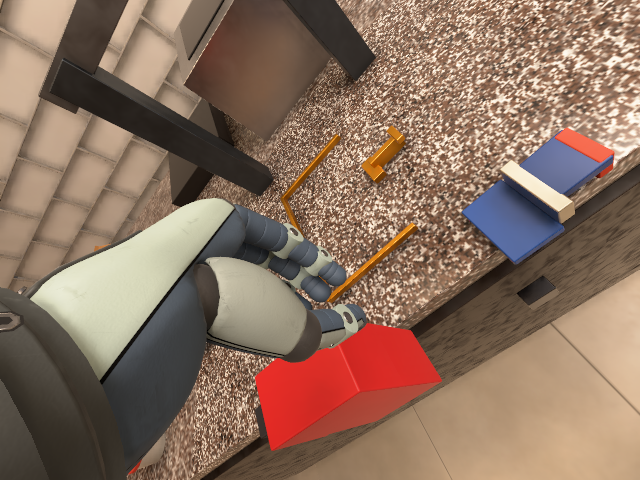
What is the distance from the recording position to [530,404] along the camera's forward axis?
0.954 metres

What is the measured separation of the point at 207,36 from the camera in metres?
0.630

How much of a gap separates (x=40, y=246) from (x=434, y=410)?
6.620 feet

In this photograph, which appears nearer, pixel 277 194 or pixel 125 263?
pixel 125 263

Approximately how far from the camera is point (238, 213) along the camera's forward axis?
0.114 meters

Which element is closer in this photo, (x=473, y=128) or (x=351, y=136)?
(x=473, y=128)

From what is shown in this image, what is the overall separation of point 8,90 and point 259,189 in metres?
1.098

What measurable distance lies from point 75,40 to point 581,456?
1.518 meters

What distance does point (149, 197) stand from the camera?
1530mm

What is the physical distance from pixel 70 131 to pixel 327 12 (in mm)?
1246

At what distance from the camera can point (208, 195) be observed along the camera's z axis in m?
0.974

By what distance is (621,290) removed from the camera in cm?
89.3

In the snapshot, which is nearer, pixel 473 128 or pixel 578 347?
pixel 473 128

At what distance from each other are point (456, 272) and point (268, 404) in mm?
273

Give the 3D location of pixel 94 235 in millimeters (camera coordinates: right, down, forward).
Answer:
(-1211, -24, 1567)

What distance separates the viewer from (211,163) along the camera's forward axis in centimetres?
64.2

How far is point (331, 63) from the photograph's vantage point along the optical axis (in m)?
0.717

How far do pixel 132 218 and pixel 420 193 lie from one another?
64.05 inches

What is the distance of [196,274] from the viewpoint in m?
0.077

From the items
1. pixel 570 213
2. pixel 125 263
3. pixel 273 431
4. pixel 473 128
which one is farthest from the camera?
pixel 473 128

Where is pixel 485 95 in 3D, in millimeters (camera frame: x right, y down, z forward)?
(241, -210, 425)

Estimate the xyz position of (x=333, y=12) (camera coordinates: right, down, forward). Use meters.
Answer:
(0.024, -0.410, 0.526)

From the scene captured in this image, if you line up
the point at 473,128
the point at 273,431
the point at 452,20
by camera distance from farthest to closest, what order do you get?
the point at 452,20 > the point at 473,128 > the point at 273,431
